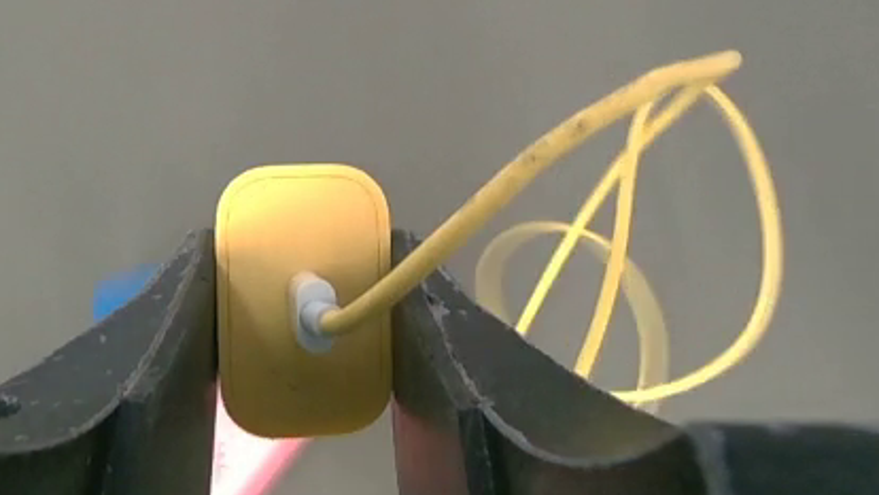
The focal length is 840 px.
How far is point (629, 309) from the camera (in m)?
0.46
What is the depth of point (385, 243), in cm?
13.2
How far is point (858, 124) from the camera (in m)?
0.43
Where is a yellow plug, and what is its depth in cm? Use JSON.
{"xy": [296, 224], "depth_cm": 13.1}
